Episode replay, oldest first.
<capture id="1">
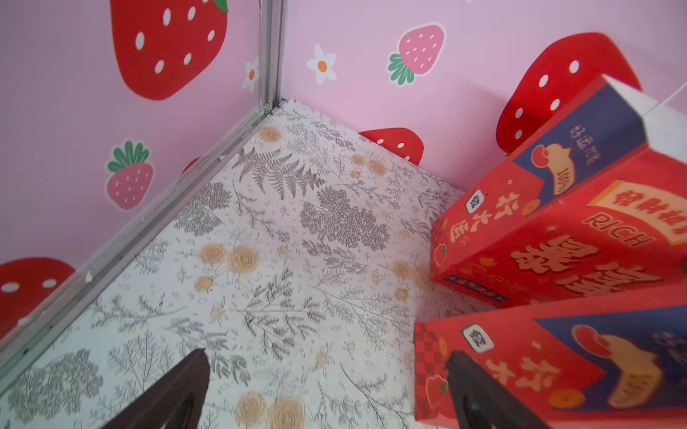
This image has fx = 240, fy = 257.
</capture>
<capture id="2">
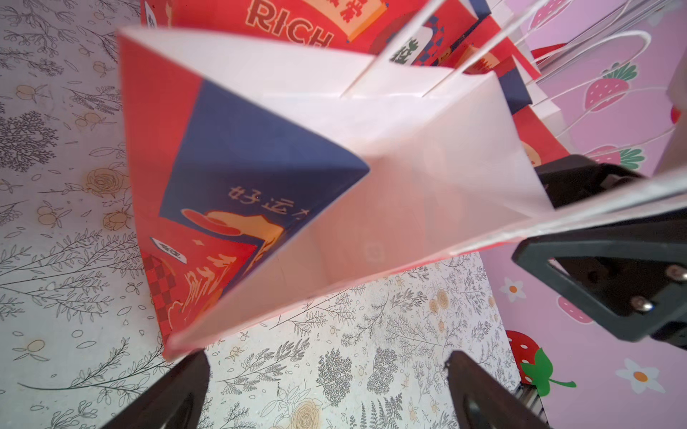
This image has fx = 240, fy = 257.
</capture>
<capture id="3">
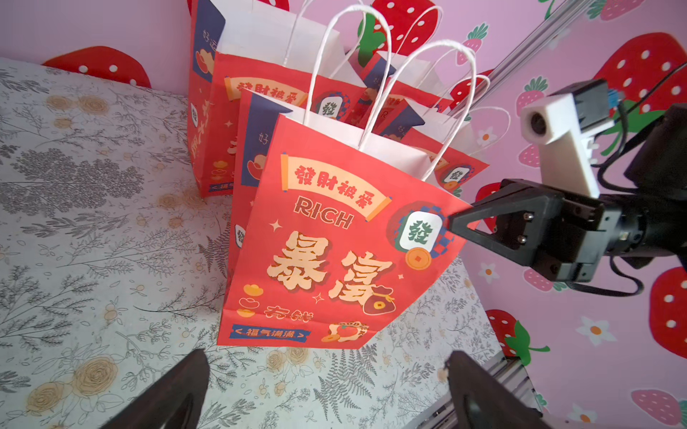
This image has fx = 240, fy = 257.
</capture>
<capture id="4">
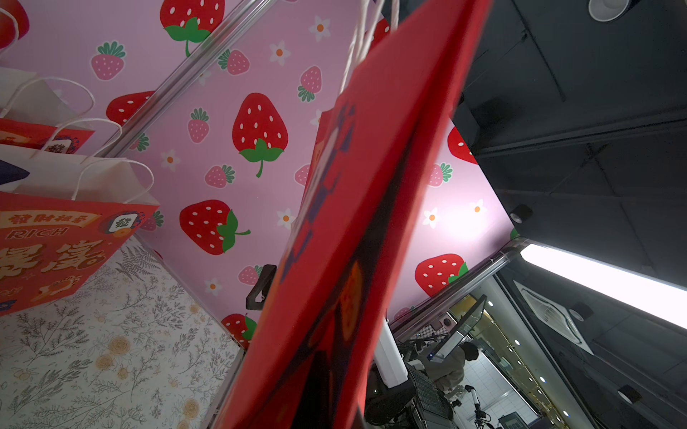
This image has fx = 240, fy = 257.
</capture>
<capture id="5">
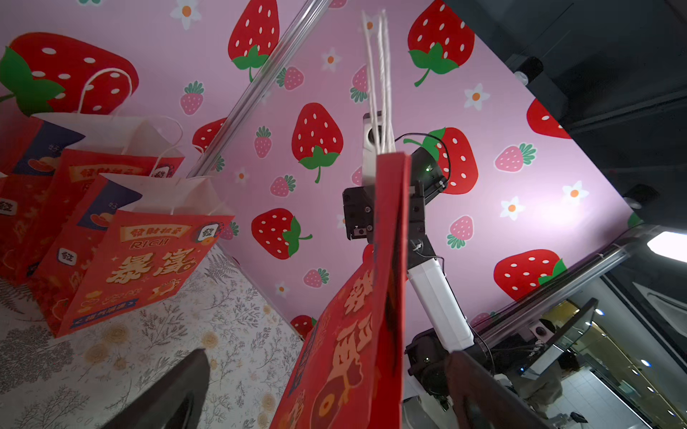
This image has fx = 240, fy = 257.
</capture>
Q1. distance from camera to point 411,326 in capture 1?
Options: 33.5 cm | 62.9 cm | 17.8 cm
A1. 33.5 cm

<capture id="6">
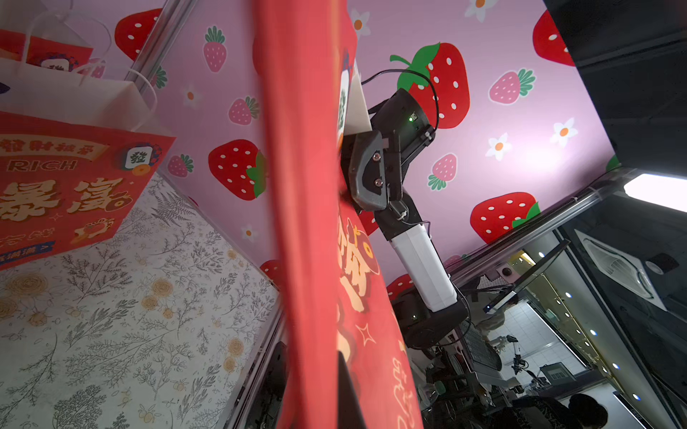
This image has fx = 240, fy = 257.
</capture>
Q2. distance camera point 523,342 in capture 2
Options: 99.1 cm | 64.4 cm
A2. 64.4 cm

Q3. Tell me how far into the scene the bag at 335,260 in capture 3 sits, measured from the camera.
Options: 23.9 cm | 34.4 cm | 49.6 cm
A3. 23.9 cm

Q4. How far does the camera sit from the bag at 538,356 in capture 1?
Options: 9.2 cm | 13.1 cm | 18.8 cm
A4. 18.8 cm

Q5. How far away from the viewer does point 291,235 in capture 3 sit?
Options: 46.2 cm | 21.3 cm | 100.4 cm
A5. 21.3 cm

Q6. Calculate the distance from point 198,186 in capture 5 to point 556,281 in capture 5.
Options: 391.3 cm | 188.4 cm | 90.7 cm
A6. 90.7 cm

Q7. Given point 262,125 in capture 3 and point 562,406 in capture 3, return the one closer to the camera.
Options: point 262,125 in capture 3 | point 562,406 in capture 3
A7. point 262,125 in capture 3

